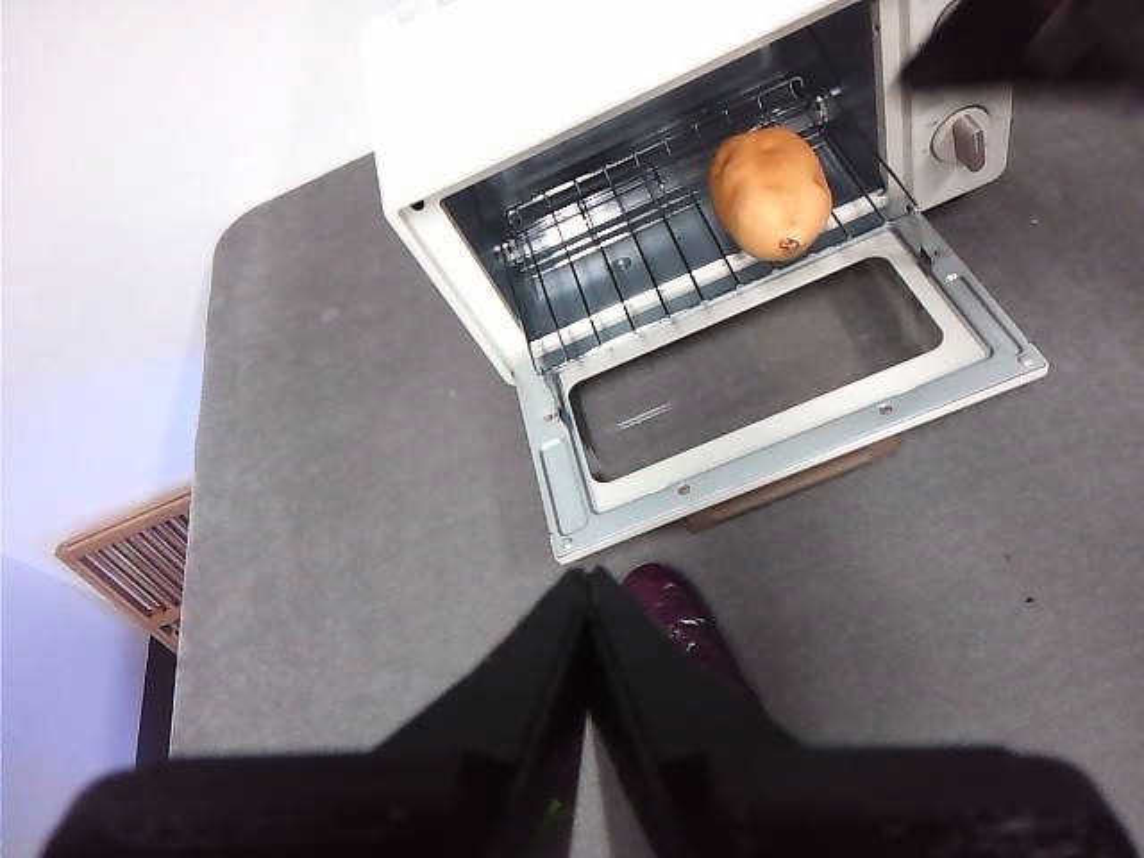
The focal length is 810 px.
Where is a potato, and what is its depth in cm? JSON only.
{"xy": [769, 190], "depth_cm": 48.1}
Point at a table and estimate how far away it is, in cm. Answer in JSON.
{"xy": [342, 465], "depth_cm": 64.1}
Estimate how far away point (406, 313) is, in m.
0.711
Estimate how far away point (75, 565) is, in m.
1.224
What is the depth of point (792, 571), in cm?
47.2
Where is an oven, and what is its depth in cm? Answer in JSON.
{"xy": [538, 54], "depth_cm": 46.7}
